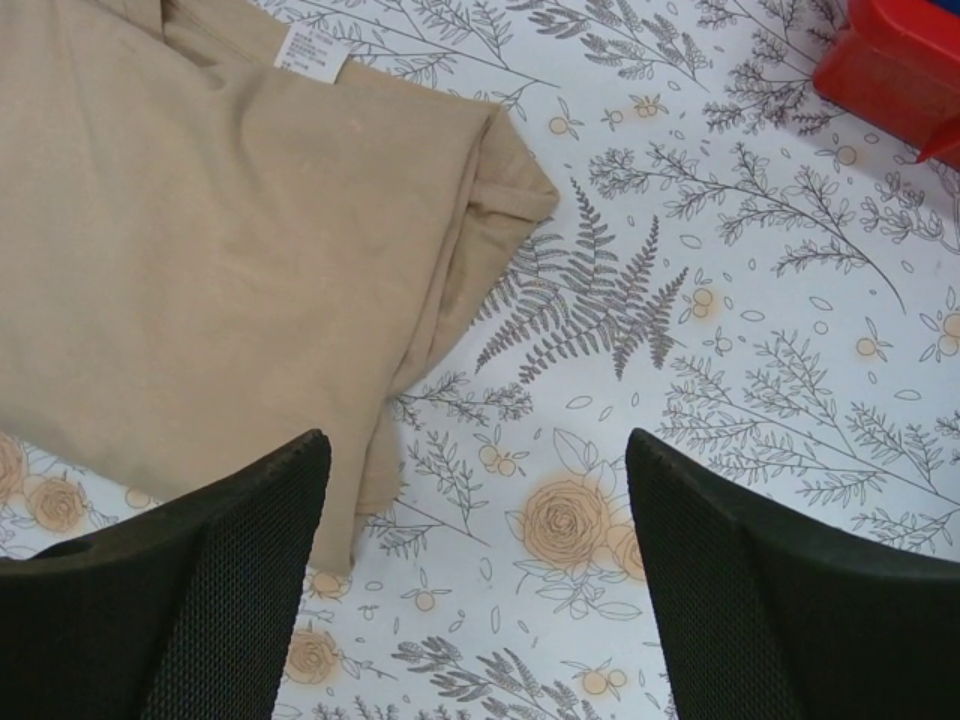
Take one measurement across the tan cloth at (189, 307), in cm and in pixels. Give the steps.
Actual size ≈ 19.6 cm
Edge pixels: (116, 478), (289, 74)
Size in the image = √((289 - 116)² + (478 - 74)²) = 439 px
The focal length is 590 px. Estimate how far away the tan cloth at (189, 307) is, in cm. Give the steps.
Depth = focal length · actual size / size in the image = 590 · 19.6 / 439 = 26.3 cm
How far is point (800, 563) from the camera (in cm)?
6.8
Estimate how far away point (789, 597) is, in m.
0.069
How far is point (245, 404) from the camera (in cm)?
25.7
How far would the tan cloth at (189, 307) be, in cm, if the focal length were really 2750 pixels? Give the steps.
Depth = focal length · actual size / size in the image = 2750 · 19.6 / 439 = 122.8 cm
